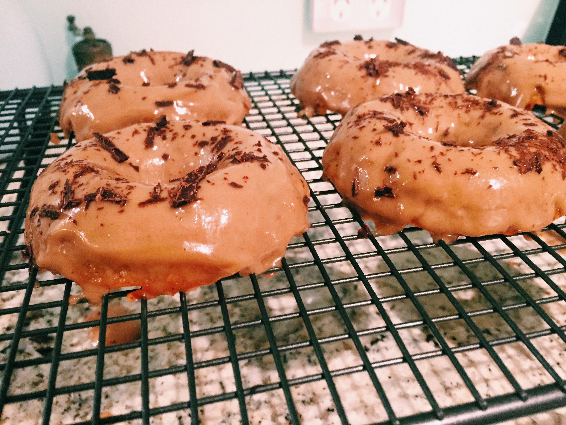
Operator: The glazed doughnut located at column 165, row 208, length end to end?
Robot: 84 mm
